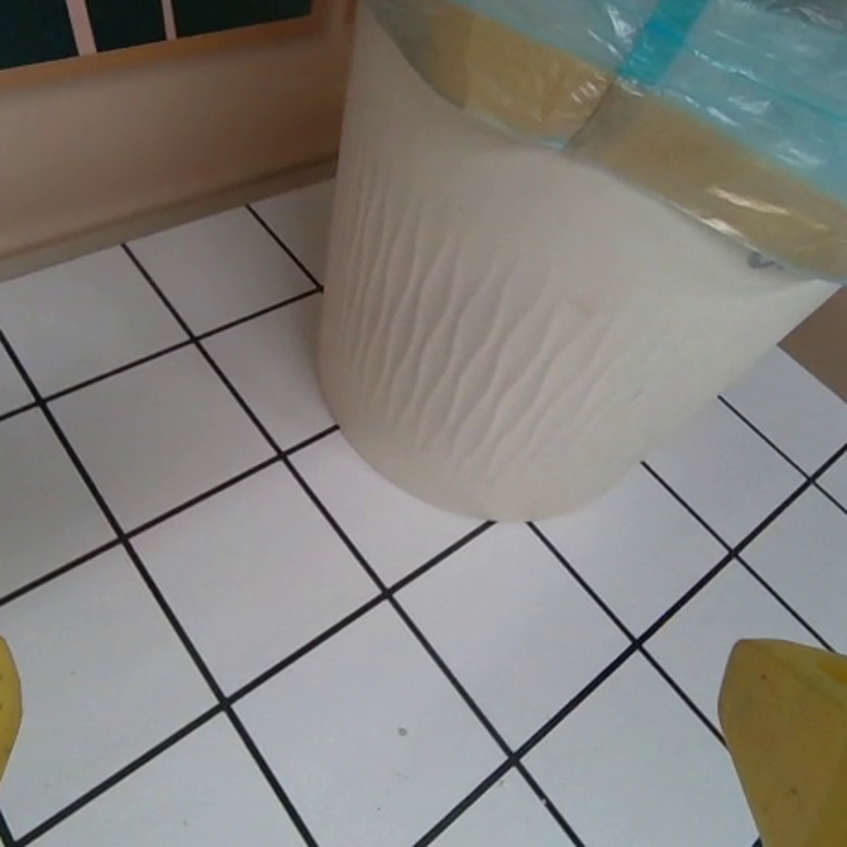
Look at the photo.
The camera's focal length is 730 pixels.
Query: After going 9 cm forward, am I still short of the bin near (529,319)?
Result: Yes.
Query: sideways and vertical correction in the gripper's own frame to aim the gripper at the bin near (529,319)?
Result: 6.6 cm to the right, 2.7 cm down.
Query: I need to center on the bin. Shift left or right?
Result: Right.
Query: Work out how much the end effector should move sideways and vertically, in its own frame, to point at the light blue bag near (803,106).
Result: 11.8 cm to the right, 5.8 cm up.
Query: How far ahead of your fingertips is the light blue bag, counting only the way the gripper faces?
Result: 14.4 cm.
